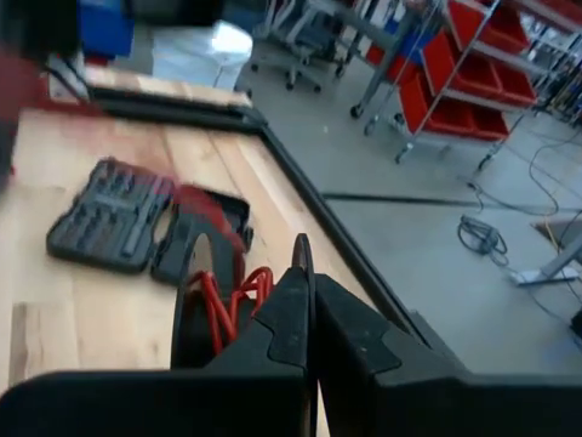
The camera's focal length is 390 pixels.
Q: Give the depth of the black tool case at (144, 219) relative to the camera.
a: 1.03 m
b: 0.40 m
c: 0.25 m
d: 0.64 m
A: b
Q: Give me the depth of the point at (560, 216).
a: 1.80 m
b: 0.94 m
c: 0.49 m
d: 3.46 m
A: d
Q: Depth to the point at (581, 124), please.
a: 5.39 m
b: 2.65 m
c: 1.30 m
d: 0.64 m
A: a
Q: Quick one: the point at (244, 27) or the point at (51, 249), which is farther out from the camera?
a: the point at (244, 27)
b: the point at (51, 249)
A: a
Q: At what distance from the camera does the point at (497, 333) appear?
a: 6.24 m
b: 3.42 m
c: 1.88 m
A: c
